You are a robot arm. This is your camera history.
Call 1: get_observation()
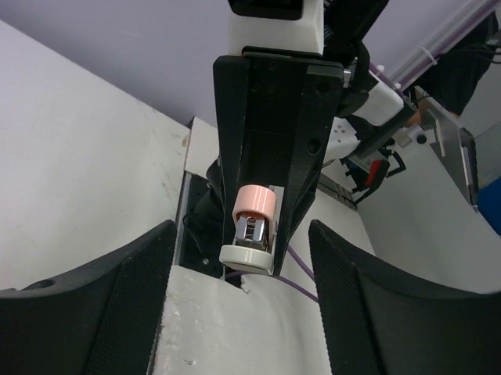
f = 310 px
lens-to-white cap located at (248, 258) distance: 0.166 m.
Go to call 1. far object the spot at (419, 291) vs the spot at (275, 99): The spot at (275, 99).
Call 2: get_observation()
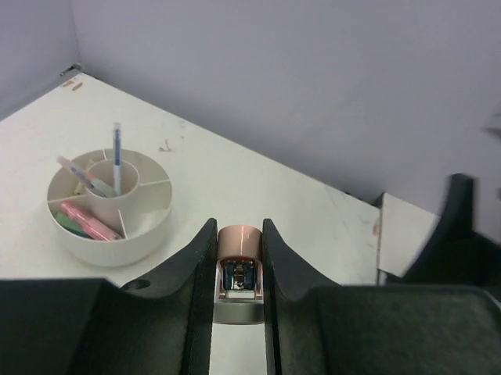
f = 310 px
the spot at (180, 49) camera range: 0.586 m.
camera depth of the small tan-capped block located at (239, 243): 0.132 m.
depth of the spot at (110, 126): 0.575 m.
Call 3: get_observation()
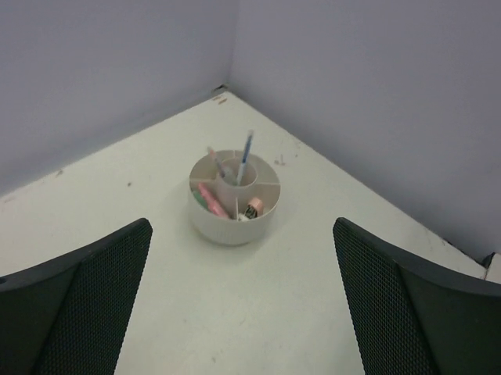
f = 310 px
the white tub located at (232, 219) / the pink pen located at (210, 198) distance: 0.049 m.
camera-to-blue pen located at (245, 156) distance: 0.476 m.
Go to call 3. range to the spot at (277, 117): 0.797 m.
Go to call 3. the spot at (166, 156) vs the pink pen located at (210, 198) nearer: The pink pen located at (210, 198).
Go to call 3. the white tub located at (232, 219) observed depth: 0.478 m.
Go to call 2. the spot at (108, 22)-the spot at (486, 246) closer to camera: The spot at (486, 246).
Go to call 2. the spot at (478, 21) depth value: 0.414 m.
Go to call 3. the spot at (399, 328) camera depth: 0.086 m.
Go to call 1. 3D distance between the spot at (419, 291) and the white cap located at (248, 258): 0.111 m.
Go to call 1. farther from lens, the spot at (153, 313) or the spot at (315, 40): The spot at (315, 40).
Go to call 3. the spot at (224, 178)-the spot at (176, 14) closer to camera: The spot at (224, 178).
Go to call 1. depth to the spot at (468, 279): 1.694 m.
